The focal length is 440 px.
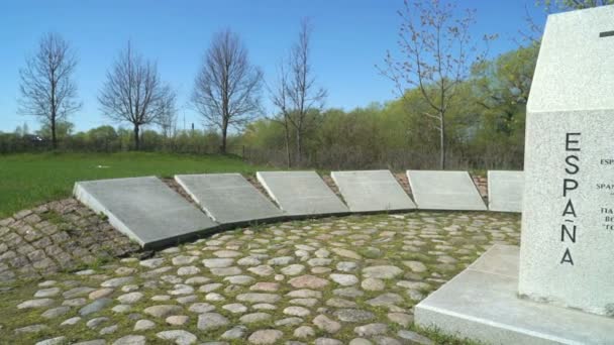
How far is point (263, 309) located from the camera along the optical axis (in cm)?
281

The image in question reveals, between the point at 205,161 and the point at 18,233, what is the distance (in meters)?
24.2

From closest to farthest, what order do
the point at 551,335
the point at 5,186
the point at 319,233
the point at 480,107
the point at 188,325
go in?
the point at 551,335 → the point at 188,325 → the point at 319,233 → the point at 5,186 → the point at 480,107

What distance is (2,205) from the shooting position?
206 inches

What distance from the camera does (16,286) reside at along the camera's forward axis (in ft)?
11.0

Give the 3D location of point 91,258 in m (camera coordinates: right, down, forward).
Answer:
(-1.94, 0.78, 3.96)

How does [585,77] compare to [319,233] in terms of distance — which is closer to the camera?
[585,77]

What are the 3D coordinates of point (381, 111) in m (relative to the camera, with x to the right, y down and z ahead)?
(4.09, -3.37, 24.19)

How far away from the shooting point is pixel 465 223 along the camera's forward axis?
19.4 ft

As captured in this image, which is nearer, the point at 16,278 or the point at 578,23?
the point at 578,23

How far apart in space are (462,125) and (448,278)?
19.5 m

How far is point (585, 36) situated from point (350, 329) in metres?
2.20

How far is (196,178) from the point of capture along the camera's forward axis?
21.2ft

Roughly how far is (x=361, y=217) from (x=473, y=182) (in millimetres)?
2795

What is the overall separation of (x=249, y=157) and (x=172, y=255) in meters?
23.6

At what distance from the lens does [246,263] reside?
3.88 m

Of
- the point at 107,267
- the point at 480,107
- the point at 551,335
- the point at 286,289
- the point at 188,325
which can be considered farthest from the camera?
the point at 480,107

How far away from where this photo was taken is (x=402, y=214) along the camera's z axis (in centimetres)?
661

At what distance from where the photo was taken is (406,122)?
71.3 feet

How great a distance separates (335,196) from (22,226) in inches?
167

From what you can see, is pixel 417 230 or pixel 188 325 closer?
pixel 188 325

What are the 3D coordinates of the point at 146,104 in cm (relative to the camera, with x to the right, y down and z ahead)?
(-1256, -535, 3444)

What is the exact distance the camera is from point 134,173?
10461 millimetres
